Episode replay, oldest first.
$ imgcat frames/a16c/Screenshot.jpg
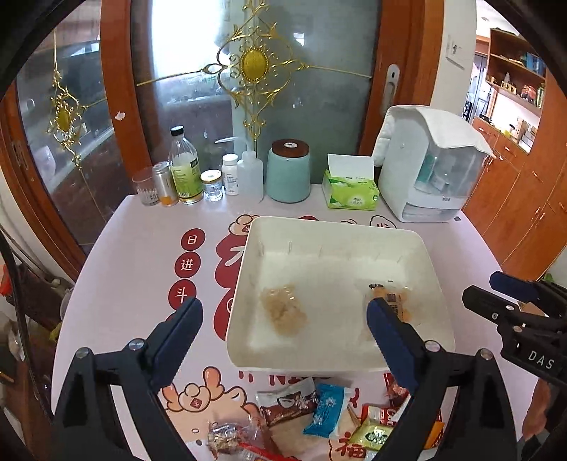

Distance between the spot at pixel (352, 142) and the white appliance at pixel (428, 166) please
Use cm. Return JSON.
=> {"result_cm": 23.4}
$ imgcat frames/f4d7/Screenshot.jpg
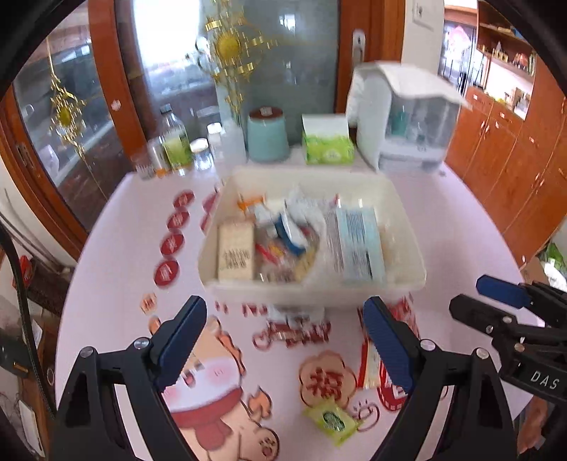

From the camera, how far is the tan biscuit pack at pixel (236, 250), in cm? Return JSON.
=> {"result_cm": 33.1}
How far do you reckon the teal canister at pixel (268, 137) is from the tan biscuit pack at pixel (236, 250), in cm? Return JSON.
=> {"result_cm": 31.7}
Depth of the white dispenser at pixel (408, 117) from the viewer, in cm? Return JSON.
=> {"result_cm": 40.1}
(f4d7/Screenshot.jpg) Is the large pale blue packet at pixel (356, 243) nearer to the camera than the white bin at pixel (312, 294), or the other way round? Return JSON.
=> {"result": "white bin"}
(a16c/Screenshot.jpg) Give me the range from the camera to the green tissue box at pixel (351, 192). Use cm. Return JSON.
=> {"result_cm": 48.6}
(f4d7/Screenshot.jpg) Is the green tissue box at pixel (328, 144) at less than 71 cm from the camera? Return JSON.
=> {"result": true}
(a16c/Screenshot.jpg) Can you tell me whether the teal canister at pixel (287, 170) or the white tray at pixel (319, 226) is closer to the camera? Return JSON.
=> {"result": "white tray"}
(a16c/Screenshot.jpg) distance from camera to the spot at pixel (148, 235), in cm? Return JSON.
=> {"result_cm": 43.8}
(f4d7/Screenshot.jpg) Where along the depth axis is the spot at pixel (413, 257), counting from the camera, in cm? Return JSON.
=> {"result_cm": 28.0}
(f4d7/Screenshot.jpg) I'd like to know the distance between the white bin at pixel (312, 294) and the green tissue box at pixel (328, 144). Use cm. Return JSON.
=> {"result_cm": 40.3}
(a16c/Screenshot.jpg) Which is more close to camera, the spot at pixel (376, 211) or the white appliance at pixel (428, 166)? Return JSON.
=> {"result": "white appliance at pixel (428, 166)"}
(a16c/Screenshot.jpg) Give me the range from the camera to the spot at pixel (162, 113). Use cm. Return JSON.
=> {"result_cm": 42.1}
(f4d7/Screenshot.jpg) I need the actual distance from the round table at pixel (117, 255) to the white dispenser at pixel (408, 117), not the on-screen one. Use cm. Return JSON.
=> {"result_cm": 75.0}
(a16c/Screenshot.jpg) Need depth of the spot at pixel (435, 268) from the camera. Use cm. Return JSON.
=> {"result_cm": 40.8}
